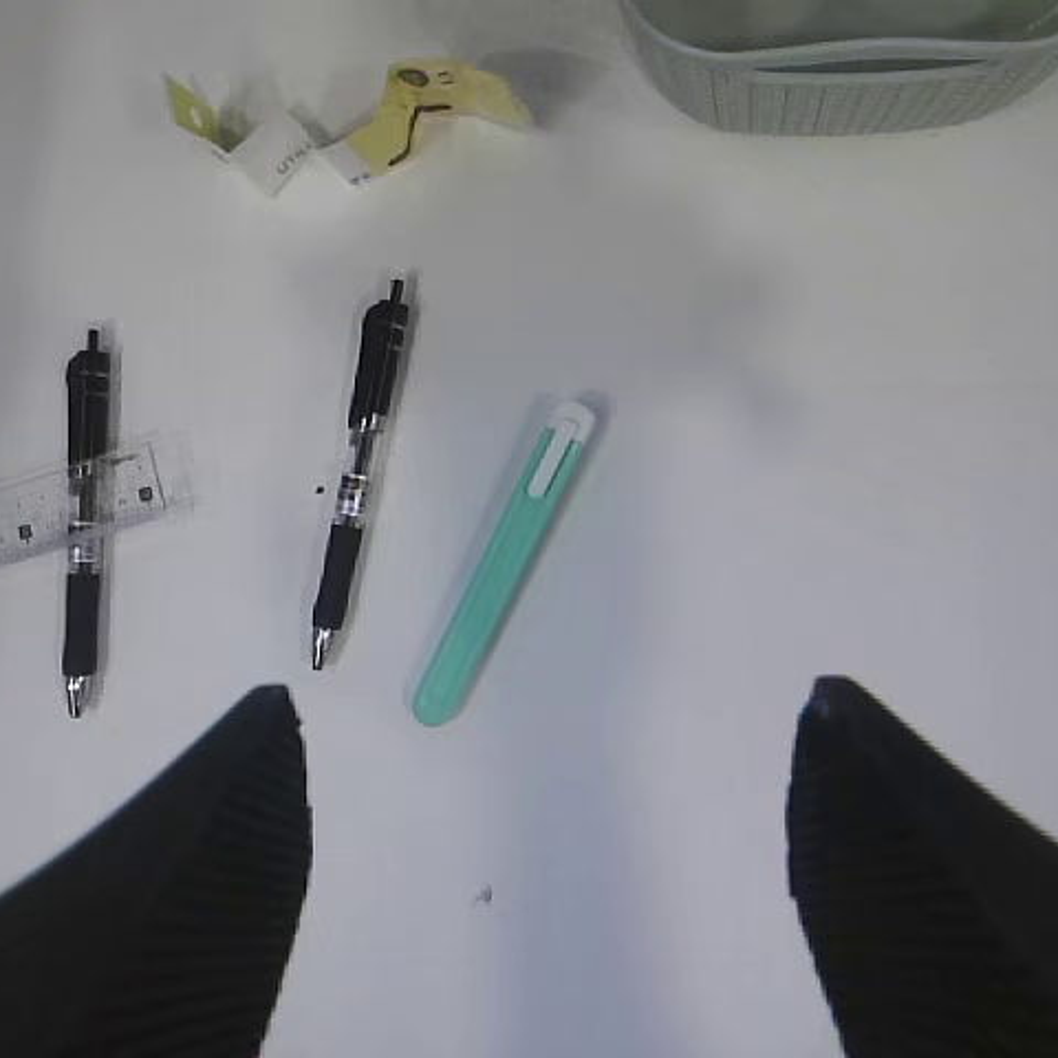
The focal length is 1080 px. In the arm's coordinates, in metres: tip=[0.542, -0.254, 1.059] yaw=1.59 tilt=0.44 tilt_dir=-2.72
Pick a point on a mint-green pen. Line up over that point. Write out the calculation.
Mint-green pen: at (538, 494)
Going straight down, the gripper lands at: (659, 541)
Offset right in the picture ≈ -0.042 m
Offset up in the picture ≈ 0.017 m
Picture right, in the arm's axes = (cos(yaw), sin(yaw)) = (cos(1.59), sin(1.59)) = (-0.019, 1.000)
Picture up, in the arm's axes = (-sin(yaw), cos(yaw)) = (-1.000, -0.019)
Move = offset right × picture right + offset up × picture up = -0.042 × (-0.019, 1.000) + 0.017 × (-1.000, -0.019) = (-0.016, -0.042) m
Target = tip + move = (0.542, -0.254) + (-0.016, -0.042) = (0.526, -0.296) m
Distance to move = √((-0.016)² + (-0.042)²) = 0.045 m
Already lined up (within 0.02 m)? 0.045 ≥ 0.02, so no
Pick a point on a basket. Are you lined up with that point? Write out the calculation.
Basket: at (779, 67)
Going straight down, the gripper lands at: (659, 541)
Offset right in the picture ≈ 0.037 m
Offset up in the picture ≈ 0.137 m
Picture right, in the arm's axes = (cos(yaw), sin(yaw)) = (cos(1.59), sin(1.59)) = (-0.019, 1.000)
Picture up, in the arm's axes = (-sin(yaw), cos(yaw)) = (-1.000, -0.019)
Move = offset right × picture right + offset up × picture up = 0.037 × (-0.019, 1.000) + 0.137 × (-1.000, -0.019) = (-0.138, 0.034) m
Target = tip + move = (0.542, -0.254) + (-0.138, 0.034) = (0.404, -0.220) m
Distance to move = √((-0.138)² + 0.034²) = 0.142 m
Lined up (within 0.02 m)? 0.142 ≥ 0.02, so no
